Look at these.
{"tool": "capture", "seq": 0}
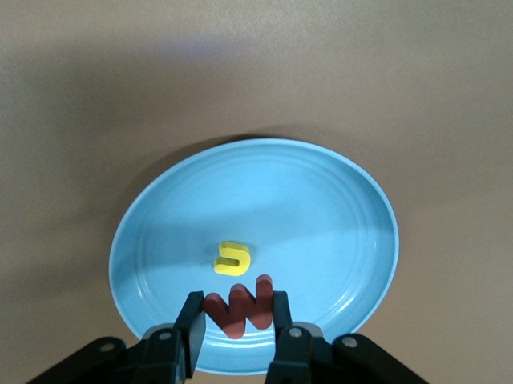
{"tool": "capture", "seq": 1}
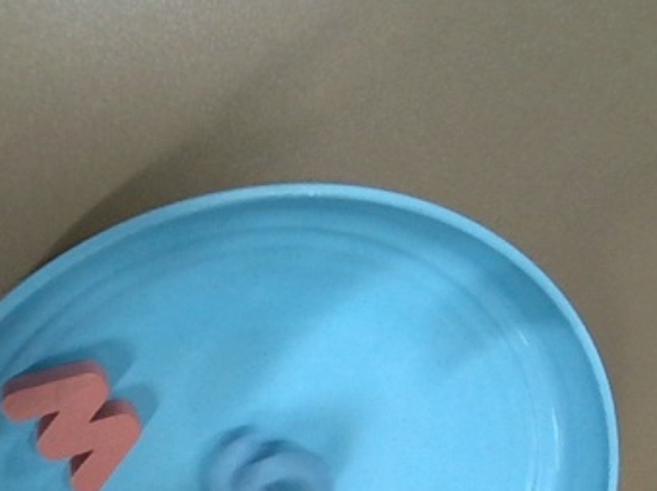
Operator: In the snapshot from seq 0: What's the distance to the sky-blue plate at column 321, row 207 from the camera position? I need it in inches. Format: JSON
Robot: {"estimate_in": 8.6}
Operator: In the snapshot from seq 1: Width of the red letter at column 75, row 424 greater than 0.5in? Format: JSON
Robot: {"estimate": true}
